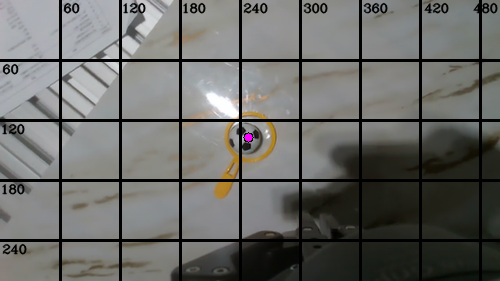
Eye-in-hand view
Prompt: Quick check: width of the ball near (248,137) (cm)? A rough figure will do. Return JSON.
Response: {"answer_cm": 4}

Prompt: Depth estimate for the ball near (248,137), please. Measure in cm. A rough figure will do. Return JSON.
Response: {"answer_cm": 38}

